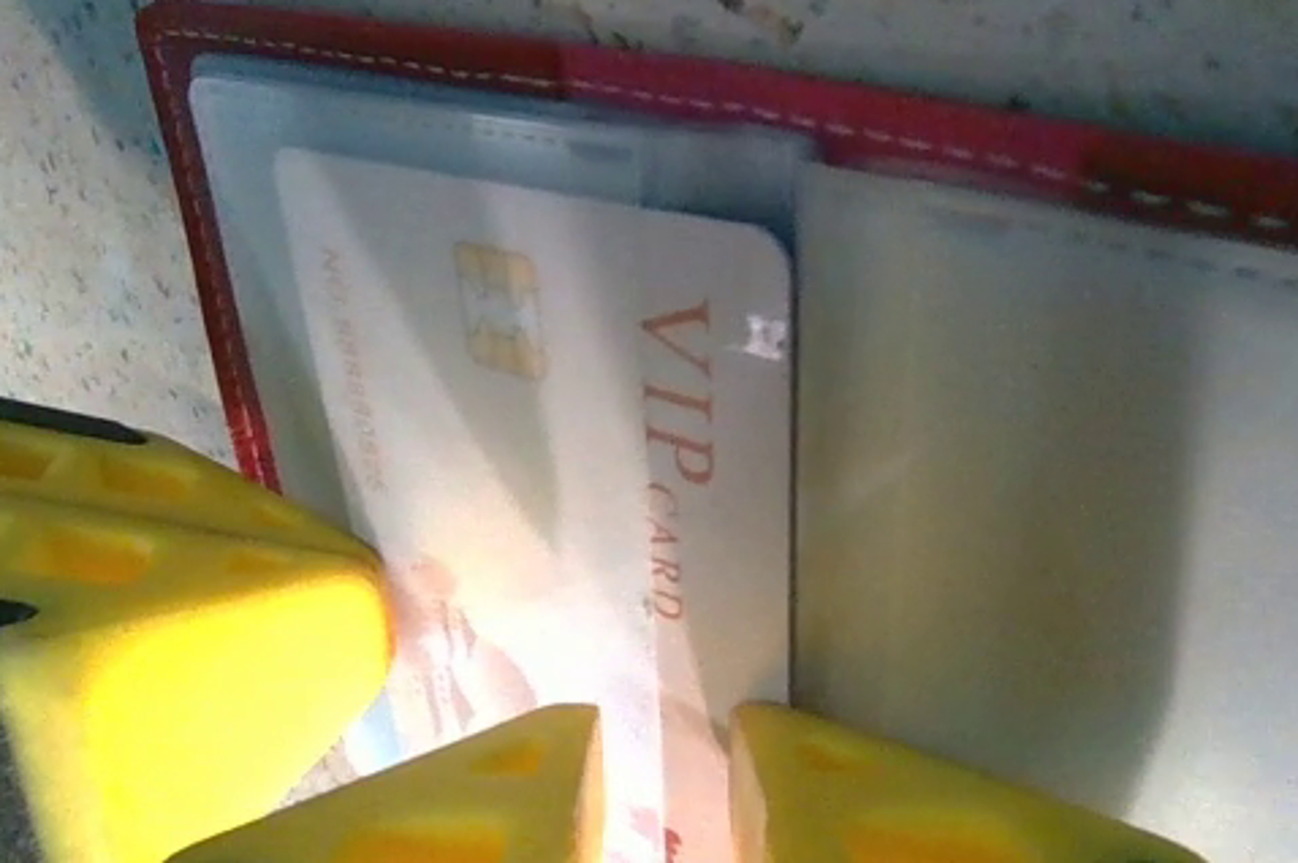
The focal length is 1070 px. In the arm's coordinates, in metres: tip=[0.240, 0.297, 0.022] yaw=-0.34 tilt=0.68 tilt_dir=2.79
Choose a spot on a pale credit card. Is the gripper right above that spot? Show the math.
Pale credit card: at (552, 373)
Where the gripper would land: (702, 723)
Error right in the picture ≈ -0.015 m
Error up in the picture ≈ 0.032 m
Picture right, in the arm's axes = (cos(yaw), sin(yaw)) = (cos(-0.34), sin(-0.34)) = (0.943, -0.333)
Picture up, in the arm's axes = (-sin(yaw), cos(yaw)) = (0.333, 0.943)
Move = error right × picture right + error up × picture up = -0.015 × (0.943, -0.333) + 0.032 × (0.333, 0.943) = (-0.003, 0.035) m
Target = tip + move = (0.240, 0.297) + (-0.003, 0.035) = (0.237, 0.332) m
Distance to move = √((-0.003)² + 0.035²) = 0.035 m
Lined up (within 0.02 m)? 0.035 ≥ 0.02, so no
